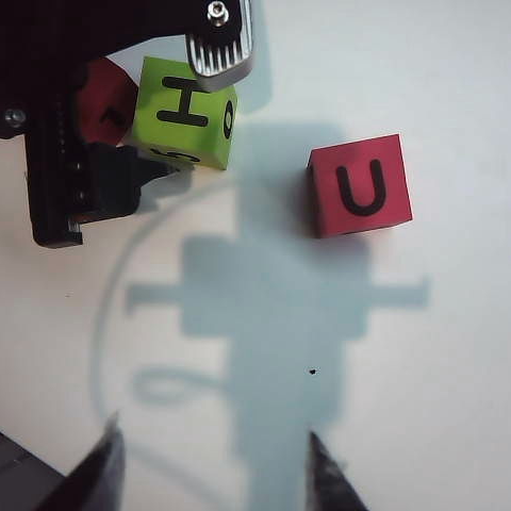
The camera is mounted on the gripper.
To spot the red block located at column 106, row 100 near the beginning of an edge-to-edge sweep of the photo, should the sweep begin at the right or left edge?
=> left
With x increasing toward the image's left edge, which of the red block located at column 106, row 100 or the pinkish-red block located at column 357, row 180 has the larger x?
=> the red block
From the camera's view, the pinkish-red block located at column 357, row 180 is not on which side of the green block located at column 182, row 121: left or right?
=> left
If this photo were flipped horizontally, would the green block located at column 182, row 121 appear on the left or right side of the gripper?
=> right
